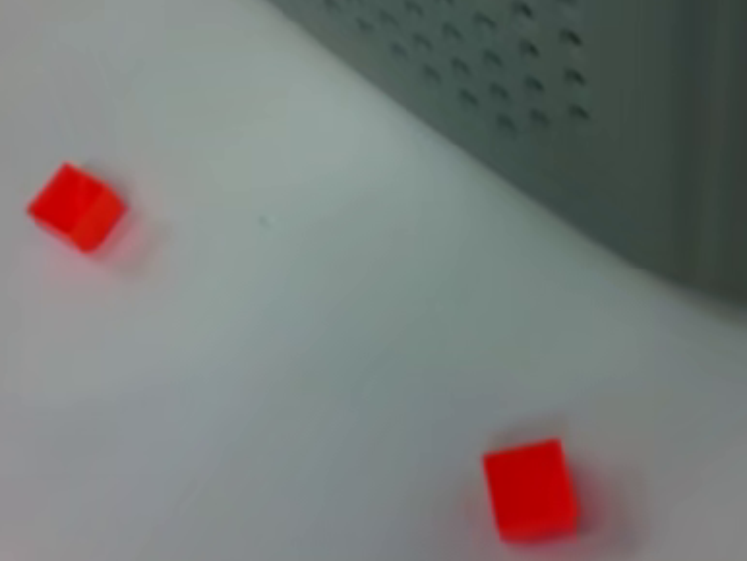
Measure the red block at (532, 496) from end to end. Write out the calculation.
Physical size: about 2.0 cm
Edges: (521, 443), (542, 542)
Apparent size = sqrt((542 - 521)^2 + (542 - 443)^2) = 101 px
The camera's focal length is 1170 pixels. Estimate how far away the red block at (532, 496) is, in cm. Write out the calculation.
Depth = focal length * physical size / apparent size = 1170 * 2.0 / 101 = 23.2 cm
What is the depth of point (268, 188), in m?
0.29
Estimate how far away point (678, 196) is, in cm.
20.7
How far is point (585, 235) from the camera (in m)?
0.26
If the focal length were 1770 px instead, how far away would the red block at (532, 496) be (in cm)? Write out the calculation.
Depth = focal length * physical size / apparent size = 1770 * 2.0 / 101 = 35.0 cm
